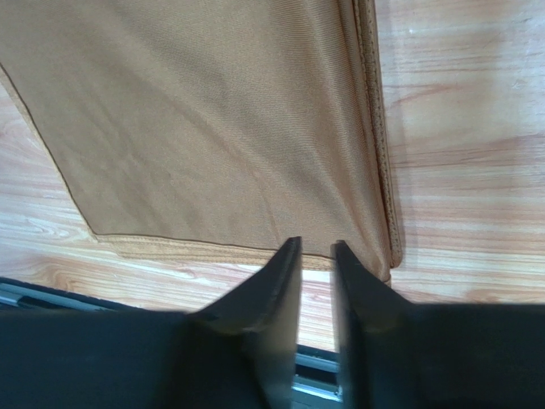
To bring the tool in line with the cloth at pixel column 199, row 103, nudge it left.
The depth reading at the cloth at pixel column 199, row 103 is 0.195 m.
